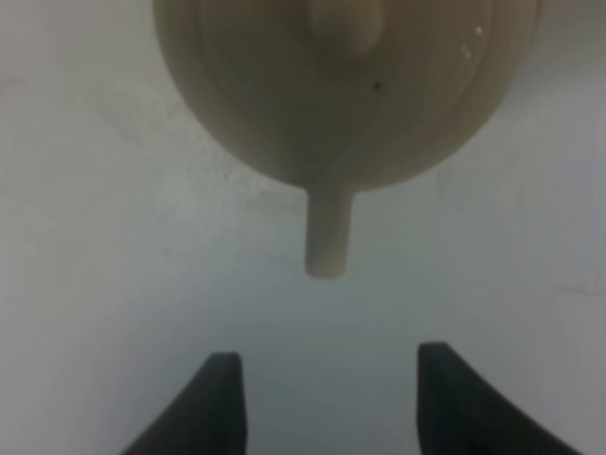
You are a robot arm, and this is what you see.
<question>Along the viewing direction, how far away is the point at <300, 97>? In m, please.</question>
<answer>The distance between the lens and the point at <300, 97> is 0.12m.</answer>
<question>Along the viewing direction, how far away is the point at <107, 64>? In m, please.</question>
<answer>The distance between the lens and the point at <107, 64> is 0.20m.</answer>
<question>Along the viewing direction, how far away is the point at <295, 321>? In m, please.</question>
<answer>The distance between the lens and the point at <295, 321> is 0.24m.</answer>
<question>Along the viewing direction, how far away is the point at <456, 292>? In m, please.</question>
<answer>The distance between the lens and the point at <456, 292> is 0.22m.</answer>
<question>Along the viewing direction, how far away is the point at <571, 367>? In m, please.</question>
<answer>The distance between the lens and the point at <571, 367> is 0.23m.</answer>
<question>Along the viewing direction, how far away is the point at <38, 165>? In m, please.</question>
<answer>The distance between the lens and the point at <38, 165> is 0.22m.</answer>
